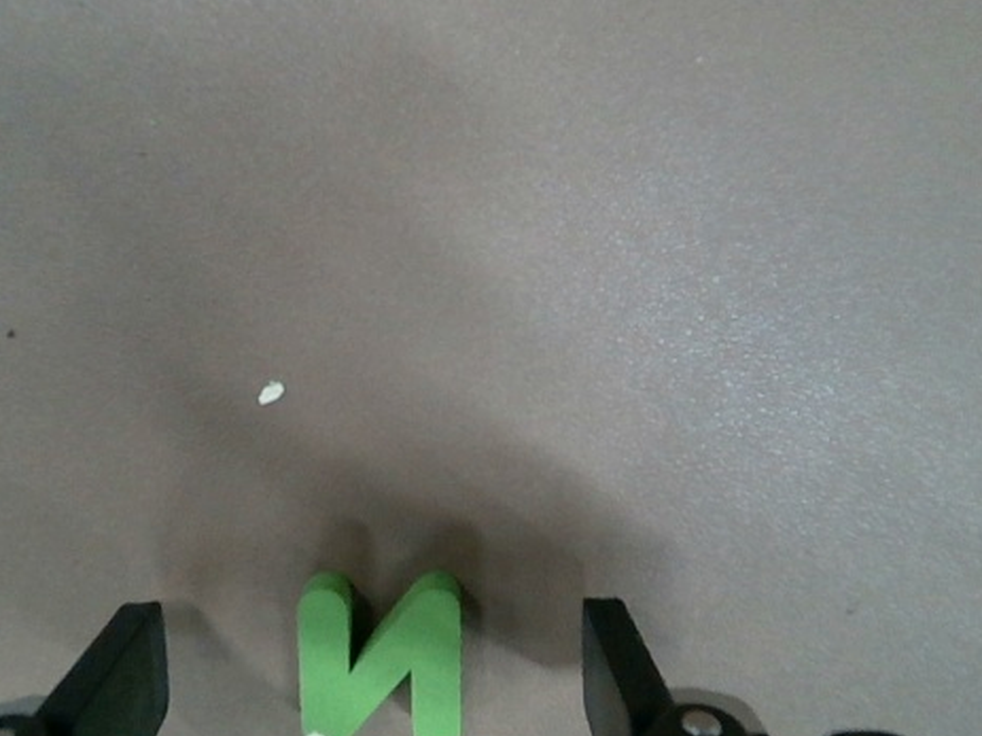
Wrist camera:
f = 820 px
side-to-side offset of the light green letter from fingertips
0.8 centimetres right
